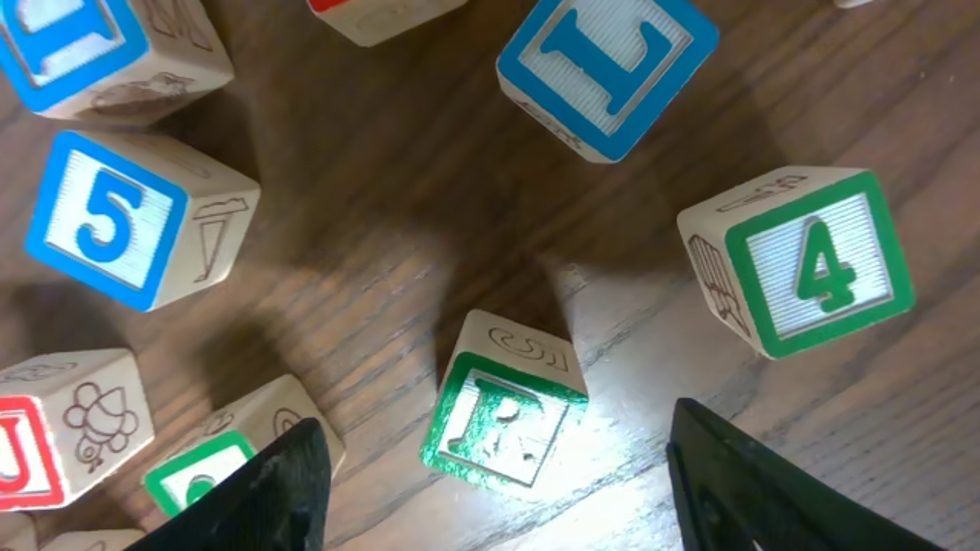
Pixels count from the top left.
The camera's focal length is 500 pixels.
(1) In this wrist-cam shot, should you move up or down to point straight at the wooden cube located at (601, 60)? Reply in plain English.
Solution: Pointing the TCP at the wooden cube located at (601, 60) means moving it in the image up.
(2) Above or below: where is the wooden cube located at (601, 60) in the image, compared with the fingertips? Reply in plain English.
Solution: The wooden cube located at (601, 60) appears above the fingertips in the image.
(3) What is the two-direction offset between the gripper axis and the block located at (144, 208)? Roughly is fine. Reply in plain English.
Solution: In the end effector's frame, pointing the fingers straight at the block located at (144, 208) calls for a shift of 70 mm left and 41 mm up.
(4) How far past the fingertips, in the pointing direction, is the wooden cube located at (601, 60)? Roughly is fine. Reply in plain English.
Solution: Along the gripper's pointing direction, the wooden cube located at (601, 60) lies ahead of the fingertips by 26 mm.
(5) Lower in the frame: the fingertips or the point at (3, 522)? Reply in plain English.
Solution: In the frame, the point at (3, 522) appears lower than the fingertips.
